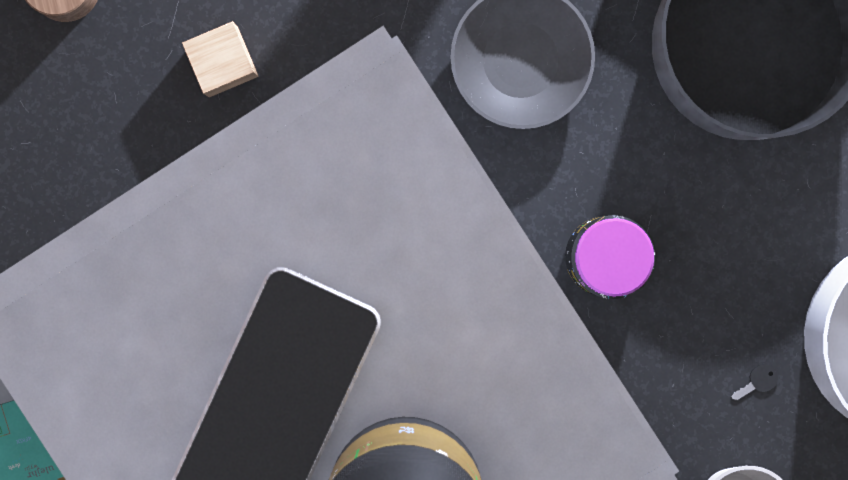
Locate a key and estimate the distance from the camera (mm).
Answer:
[758, 381], 1702 mm

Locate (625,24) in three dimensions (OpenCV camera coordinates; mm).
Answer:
(172, -183, 1704)

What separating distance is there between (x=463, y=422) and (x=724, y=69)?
2.138ft

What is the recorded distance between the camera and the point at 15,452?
4.106ft

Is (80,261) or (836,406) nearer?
(80,261)

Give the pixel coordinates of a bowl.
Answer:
[522,60]

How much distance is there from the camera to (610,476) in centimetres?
114.5

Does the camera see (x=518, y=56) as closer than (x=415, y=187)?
No

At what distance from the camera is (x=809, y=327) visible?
66.16 inches

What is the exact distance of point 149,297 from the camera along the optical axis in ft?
3.756

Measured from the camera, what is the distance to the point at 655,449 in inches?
45.08

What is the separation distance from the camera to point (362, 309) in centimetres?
113.7

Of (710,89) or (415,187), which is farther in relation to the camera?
(710,89)

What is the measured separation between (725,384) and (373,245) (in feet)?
2.099

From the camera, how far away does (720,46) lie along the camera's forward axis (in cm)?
170.0

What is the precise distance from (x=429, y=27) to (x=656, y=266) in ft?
0.921

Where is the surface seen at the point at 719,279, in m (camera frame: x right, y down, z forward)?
(0.252, 0.034, 1.705)

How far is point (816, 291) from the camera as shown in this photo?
170.2 centimetres

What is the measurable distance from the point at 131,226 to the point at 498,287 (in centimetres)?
21.3
